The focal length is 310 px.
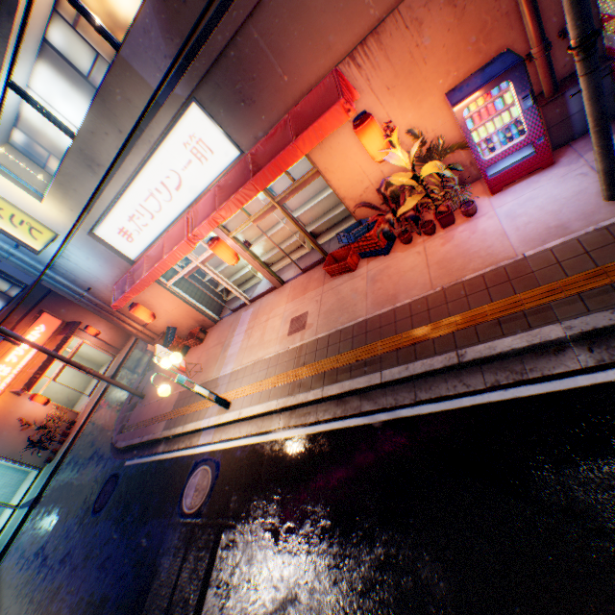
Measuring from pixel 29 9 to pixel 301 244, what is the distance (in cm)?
837

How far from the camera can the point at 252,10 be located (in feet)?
18.2

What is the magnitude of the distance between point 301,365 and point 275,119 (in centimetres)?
575

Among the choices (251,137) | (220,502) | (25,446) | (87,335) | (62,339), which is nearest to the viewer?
(220,502)

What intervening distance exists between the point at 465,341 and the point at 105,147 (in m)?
9.41

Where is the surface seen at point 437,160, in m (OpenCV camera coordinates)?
(2.76, -3.11, 6.52)

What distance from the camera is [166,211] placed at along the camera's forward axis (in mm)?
9281

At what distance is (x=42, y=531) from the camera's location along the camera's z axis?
1260cm

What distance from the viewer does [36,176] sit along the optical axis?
956 cm

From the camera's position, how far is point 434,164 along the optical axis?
6.11 m

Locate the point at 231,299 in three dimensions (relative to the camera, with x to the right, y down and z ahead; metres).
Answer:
(-3.36, -0.36, 13.52)

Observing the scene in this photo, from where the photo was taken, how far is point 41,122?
340 inches

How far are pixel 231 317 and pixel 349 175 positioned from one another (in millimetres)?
7234

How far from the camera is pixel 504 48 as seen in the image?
17.8 ft

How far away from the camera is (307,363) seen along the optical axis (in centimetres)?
730

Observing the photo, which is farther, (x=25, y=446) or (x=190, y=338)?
(x=25, y=446)

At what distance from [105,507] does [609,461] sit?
1314cm

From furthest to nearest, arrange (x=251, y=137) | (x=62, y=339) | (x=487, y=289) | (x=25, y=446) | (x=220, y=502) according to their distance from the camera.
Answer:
(x=62, y=339)
(x=25, y=446)
(x=251, y=137)
(x=220, y=502)
(x=487, y=289)

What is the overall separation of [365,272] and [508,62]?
4622 millimetres

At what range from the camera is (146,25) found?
589cm

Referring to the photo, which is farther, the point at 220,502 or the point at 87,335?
the point at 87,335

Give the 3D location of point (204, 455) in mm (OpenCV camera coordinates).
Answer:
(-2779, 3969, 8273)

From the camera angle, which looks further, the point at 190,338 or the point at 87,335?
the point at 87,335
